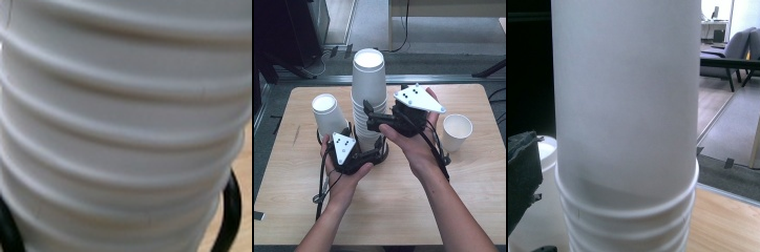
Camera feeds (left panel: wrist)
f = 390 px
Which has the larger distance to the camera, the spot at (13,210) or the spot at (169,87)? spot at (13,210)
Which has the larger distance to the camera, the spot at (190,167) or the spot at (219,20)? spot at (190,167)
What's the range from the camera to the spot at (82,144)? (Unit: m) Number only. 0.100
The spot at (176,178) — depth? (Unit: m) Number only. 0.107
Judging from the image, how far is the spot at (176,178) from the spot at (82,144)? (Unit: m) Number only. 0.027
